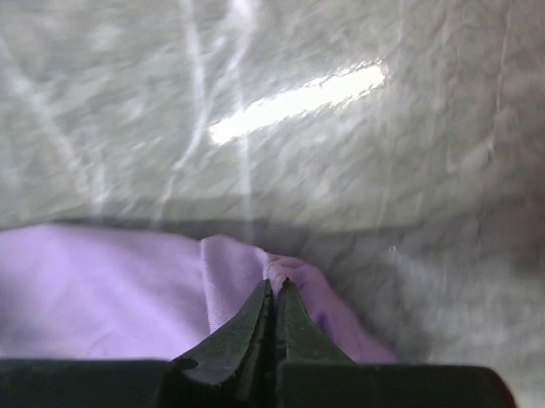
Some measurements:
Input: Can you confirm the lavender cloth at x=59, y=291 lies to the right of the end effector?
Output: No.
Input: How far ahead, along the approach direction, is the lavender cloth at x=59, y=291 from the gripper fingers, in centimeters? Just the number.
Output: 7.4
